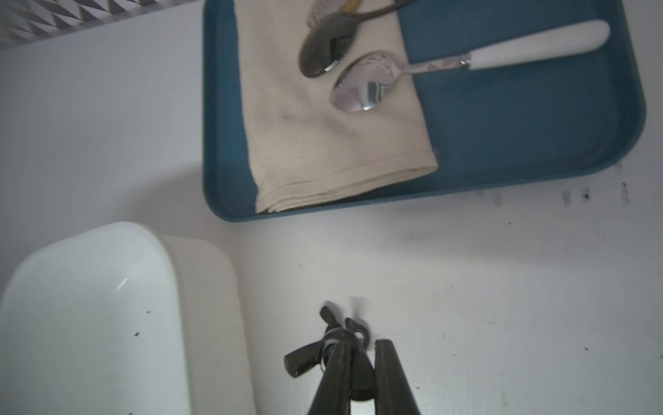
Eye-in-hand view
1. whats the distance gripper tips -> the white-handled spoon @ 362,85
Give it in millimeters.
149 millimeters
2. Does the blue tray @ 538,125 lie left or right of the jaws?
Right
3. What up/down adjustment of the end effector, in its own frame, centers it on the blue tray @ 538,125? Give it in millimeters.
Up 68 millimeters
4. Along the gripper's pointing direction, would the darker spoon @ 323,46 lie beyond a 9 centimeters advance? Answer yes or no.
Yes
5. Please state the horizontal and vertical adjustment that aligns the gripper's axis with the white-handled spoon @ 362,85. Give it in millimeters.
Right 12 millimeters, up 89 millimeters
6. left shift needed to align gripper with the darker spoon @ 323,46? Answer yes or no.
Yes
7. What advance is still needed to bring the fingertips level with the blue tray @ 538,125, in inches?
3.9 inches
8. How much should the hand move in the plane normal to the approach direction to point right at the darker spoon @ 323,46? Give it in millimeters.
Left 17 millimeters, up 114 millimeters
